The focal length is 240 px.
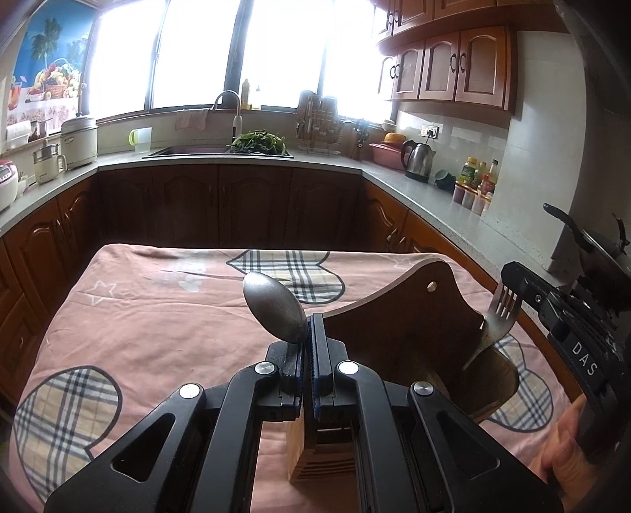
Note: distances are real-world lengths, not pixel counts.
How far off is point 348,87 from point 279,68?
555 millimetres

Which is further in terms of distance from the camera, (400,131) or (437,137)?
(400,131)

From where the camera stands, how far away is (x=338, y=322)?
124mm

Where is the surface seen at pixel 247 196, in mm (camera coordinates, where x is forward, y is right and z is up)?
(1151, -279, 308)

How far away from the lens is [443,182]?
44.24 inches

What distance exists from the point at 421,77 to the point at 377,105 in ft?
2.45

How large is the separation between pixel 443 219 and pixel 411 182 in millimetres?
576

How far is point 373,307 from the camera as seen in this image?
0.12 m

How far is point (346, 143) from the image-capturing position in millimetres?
1459

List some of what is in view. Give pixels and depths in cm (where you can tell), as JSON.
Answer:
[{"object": "fork", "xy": [499, 316], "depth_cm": 13.0}, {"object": "grey counter", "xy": [434, 197]}, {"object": "pan", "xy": [592, 237]}, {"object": "sink", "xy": [197, 150]}, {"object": "wooden utensil holder", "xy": [398, 328], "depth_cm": 12.8}, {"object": "pink-clothed table", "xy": [158, 316], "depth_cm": 27.5}]

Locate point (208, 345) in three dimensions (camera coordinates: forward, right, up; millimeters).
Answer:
(255, -110, -100)

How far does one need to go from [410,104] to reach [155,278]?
187.7 centimetres

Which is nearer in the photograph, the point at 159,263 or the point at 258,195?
the point at 159,263

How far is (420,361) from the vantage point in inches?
4.83

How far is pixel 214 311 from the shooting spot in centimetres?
30.4

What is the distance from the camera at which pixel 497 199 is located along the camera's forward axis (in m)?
0.68

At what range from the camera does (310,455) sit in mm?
88

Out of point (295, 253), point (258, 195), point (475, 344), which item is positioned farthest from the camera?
point (258, 195)
